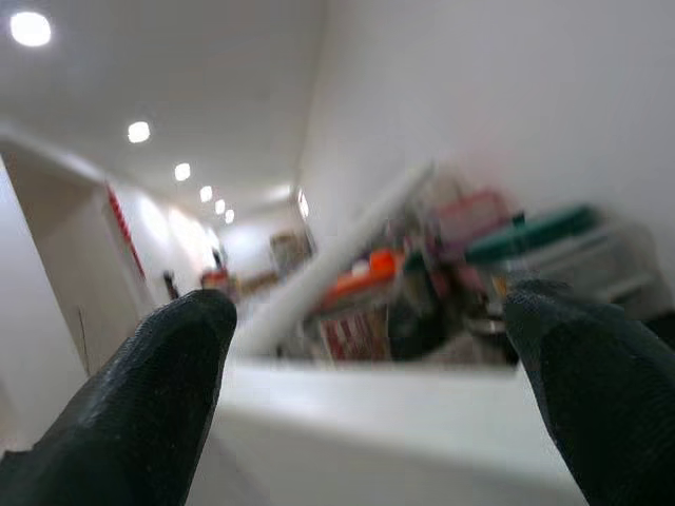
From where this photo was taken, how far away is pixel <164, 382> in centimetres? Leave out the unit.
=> 6.7
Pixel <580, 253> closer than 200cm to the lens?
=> Yes.
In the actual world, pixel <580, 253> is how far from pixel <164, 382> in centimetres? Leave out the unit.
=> 107.1
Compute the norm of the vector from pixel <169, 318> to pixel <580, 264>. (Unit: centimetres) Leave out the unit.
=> 106.1
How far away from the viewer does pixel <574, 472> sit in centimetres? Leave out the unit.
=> 7.7
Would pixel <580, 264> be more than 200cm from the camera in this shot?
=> No.
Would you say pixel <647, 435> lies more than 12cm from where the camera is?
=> No.
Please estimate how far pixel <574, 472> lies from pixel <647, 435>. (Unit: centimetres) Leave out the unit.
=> 1.9
